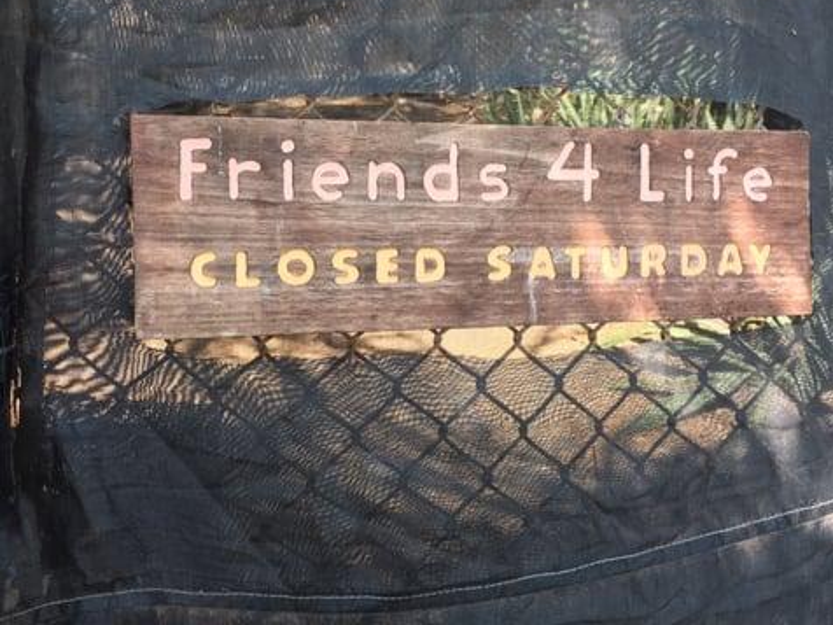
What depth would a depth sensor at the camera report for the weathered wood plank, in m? 1.31 m
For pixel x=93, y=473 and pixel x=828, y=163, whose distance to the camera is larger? pixel x=828, y=163
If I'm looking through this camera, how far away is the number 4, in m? 1.34 m
